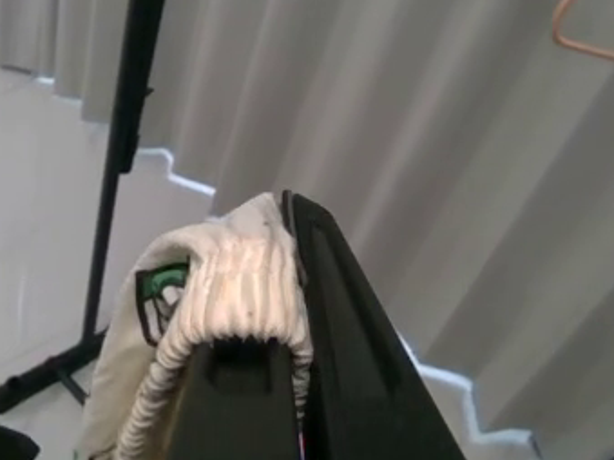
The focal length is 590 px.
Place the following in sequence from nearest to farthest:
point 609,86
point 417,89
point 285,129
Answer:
point 609,86 < point 417,89 < point 285,129

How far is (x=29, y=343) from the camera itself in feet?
3.548

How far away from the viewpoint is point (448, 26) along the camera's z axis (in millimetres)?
1099

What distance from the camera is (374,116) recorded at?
1250 mm

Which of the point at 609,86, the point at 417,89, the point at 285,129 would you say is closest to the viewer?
the point at 609,86

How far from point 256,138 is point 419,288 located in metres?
0.521

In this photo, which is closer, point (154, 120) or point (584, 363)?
point (584, 363)

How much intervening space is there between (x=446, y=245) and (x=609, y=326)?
32.7 cm

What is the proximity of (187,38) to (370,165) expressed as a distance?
57.8 cm

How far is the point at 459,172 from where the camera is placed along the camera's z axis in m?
1.206

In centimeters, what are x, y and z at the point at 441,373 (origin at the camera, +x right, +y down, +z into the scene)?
(29.8, 32.8, 137.6)

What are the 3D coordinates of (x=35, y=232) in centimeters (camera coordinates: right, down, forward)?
(-64.2, 0.6, 130.4)

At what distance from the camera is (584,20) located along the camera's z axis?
3.234 ft

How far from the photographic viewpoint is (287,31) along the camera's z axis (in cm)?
127.0

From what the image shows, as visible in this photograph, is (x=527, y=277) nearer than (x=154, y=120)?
Yes

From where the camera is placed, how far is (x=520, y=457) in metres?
1.298

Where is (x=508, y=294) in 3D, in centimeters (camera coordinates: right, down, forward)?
(39.5, 12.9, 122.7)

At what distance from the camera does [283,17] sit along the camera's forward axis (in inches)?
49.40

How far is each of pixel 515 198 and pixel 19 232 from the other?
1065 mm

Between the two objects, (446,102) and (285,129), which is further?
(285,129)

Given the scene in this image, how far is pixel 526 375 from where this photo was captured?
3.997 feet

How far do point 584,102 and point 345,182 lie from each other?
50.4cm

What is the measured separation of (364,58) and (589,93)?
0.412 meters
